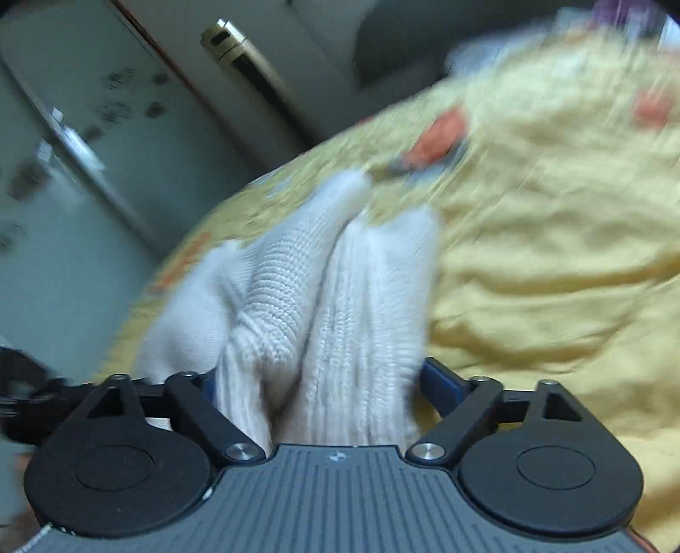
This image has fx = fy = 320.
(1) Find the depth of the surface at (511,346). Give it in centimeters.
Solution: 13.2
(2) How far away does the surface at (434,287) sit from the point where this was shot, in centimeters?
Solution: 18.5
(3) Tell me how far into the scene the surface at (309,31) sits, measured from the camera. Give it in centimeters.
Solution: 106.0
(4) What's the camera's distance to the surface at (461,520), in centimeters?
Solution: 3.8
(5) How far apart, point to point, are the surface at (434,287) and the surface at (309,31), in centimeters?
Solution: 142.7
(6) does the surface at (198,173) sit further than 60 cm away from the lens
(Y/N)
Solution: Y
